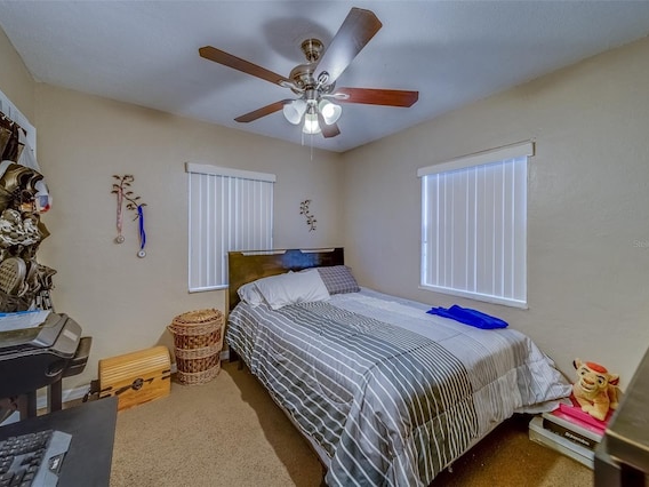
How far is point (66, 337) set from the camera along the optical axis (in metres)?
0.95

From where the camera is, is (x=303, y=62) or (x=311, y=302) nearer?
(x=303, y=62)

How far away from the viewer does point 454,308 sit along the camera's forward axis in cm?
225

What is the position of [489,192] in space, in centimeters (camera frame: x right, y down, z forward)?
(137, -43, 235)

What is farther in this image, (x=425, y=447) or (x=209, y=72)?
(x=209, y=72)

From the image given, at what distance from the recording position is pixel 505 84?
2.13m

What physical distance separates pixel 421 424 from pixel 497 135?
219 cm

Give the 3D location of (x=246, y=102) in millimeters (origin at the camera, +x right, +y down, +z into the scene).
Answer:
(-674, -1198, 2247)

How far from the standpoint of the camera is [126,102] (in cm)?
222

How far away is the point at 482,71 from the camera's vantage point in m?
1.96

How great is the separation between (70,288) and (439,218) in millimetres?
3270

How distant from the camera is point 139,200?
230 centimetres

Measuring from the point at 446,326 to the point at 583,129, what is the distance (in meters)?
1.58

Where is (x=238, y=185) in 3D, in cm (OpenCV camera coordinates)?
(-95, -63, 287)

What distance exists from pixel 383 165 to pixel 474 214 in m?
1.17

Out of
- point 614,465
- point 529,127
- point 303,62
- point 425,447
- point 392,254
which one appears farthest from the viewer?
point 392,254

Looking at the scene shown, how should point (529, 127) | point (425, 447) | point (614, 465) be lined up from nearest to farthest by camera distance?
point (614, 465), point (425, 447), point (529, 127)

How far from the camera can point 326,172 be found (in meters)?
3.61

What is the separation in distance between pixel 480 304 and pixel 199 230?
2.71 meters

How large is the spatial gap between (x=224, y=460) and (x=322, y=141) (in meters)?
3.12

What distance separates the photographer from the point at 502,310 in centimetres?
229

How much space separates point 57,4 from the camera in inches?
49.6

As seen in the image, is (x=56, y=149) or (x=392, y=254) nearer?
(x=56, y=149)
